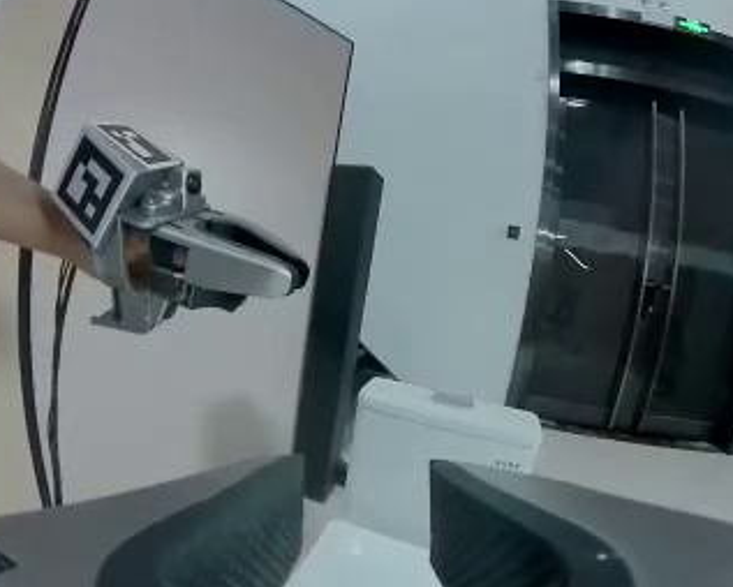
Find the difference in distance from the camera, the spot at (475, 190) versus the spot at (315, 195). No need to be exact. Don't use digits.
One hundred eighteen centimetres
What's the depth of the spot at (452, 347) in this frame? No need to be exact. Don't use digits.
Two hundred forty-eight centimetres
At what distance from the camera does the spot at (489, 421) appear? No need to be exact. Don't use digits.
Sixty-three centimetres
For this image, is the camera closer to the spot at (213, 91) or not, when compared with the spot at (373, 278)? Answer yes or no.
Yes
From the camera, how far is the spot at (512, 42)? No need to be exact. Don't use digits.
Two hundred twenty centimetres
